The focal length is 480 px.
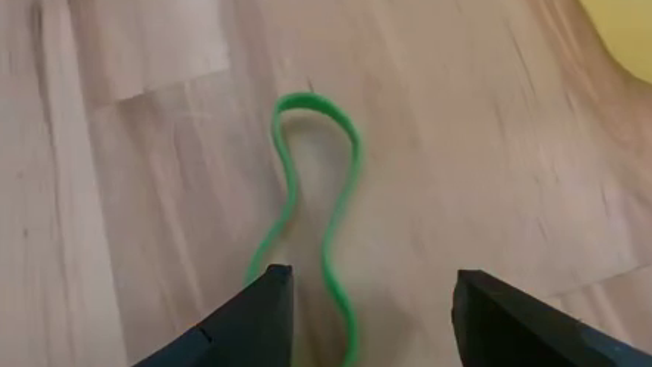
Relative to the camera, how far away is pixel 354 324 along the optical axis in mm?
112

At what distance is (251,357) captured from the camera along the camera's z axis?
0.228 ft

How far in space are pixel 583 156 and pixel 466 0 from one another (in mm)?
57

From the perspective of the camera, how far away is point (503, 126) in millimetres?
127

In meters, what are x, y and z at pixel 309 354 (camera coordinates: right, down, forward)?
(-0.004, 0.041, 0.112)

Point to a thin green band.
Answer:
(313, 235)

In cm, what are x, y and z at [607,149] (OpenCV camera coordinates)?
(7.3, -0.9, 12.3)

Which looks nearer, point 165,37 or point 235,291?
point 235,291

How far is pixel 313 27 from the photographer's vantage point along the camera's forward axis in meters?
0.143

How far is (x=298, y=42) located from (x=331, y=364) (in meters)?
0.090

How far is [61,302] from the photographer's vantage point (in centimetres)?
12.1

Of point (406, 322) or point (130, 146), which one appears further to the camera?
point (130, 146)

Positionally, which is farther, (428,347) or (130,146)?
(130,146)

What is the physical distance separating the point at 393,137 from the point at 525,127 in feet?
0.116

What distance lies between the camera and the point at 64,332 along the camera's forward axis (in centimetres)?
11.8

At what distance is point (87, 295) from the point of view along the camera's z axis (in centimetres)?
12.1

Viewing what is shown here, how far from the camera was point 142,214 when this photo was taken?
5.01 inches

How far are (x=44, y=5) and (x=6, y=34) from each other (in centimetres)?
1.5
